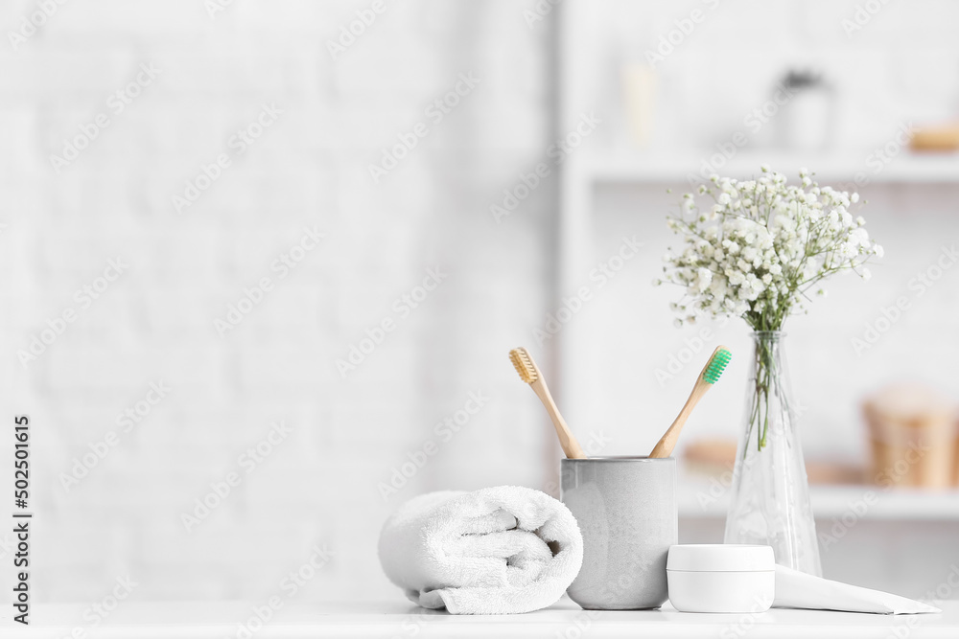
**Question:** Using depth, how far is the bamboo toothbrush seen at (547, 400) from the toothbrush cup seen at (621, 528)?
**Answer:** 110 millimeters

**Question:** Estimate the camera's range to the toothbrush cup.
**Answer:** 1103 millimeters

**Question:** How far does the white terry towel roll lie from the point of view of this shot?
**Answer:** 1078 millimeters

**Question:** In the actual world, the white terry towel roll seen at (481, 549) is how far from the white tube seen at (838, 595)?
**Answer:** 254 millimeters

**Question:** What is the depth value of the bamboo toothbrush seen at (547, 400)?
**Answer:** 1143 millimeters

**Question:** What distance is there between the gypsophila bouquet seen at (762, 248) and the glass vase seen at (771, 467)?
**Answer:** 163 millimeters

